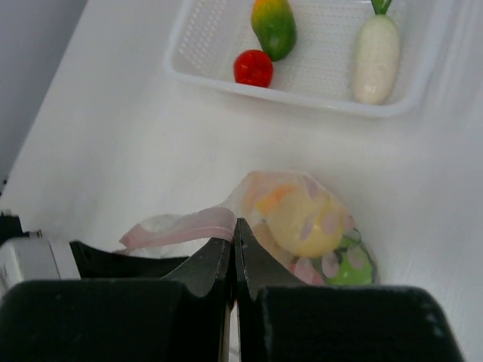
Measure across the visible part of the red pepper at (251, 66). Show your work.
Real size ≈ 5.9 cm
Edge pixels: (234, 64), (273, 70)
Size in pixels = √((273 − 234)² + (70 − 64)²) = 39 px
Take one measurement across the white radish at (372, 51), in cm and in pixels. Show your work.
Real size ≈ 5.6 cm
Edge pixels: (355, 49), (399, 54)
Size in pixels = √((399 − 355)² + (54 − 49)²) = 44 px
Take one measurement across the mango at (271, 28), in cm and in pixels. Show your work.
Real size ≈ 6.1 cm
Edge pixels: (255, 33), (294, 22)
Size in pixels = √((294 − 255)² + (33 − 22)²) = 41 px
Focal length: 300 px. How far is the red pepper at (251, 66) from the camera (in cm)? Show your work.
Distance from the camera = focal length × real size ÷ size in pixels = 300 × 5.9 ÷ 39 = 45.4 cm
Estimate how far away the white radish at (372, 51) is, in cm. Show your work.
Distance from the camera = focal length × real size ÷ size in pixels = 300 × 5.6 ÷ 44 = 38.2 cm
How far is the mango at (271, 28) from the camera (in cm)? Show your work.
Distance from the camera = focal length × real size ÷ size in pixels = 300 × 6.1 ÷ 41 = 44.6 cm
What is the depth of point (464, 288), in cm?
34.7
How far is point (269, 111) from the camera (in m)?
0.478
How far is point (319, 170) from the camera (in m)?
0.431
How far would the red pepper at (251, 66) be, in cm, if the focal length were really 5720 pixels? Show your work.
Distance from the camera = focal length × real size ÷ size in pixels = 5720 × 5.9 ÷ 39 = 865.3 cm
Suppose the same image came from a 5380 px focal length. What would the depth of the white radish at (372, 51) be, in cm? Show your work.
Distance from the camera = focal length × real size ÷ size in pixels = 5380 × 5.6 ÷ 44 = 684.7 cm
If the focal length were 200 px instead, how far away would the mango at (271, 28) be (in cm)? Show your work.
Distance from the camera = focal length × real size ÷ size in pixels = 200 × 6.1 ÷ 41 = 29.8 cm
